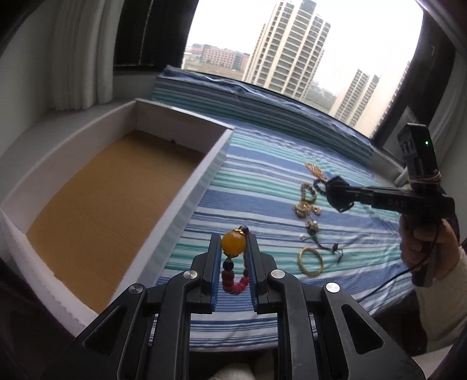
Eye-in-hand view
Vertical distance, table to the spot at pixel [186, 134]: 4.0 centimetres.
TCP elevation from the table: 17.2 centimetres.
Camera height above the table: 28.6 centimetres.
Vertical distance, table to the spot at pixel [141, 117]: 4.6 centimetres.
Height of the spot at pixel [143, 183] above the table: 0.0 centimetres.
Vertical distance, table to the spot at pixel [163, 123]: 4.9 centimetres.
